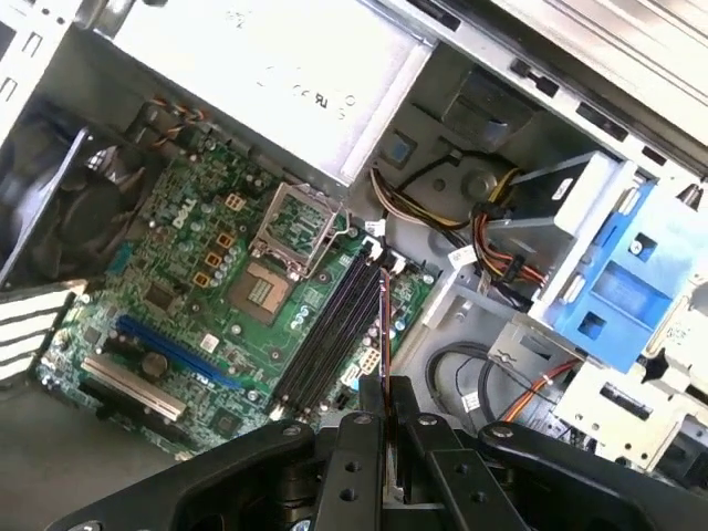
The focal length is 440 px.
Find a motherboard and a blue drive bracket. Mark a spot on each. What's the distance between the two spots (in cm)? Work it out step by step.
Motherboard: at (229, 321), depth ≈ 35.7 cm
Blue drive bracket: at (635, 268), depth ≈ 20.3 cm
Difference in the image plane ≈ 23.8 cm
Depth difference = 35.7 - 20.3 = 15.4 cm
Distance = √(difference in the image plane² + depth difference²) = √(23.8² + 15.4²) = 28.3 cm
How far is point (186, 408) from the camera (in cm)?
36.2
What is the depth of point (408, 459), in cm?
11.1
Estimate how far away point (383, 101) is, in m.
0.206
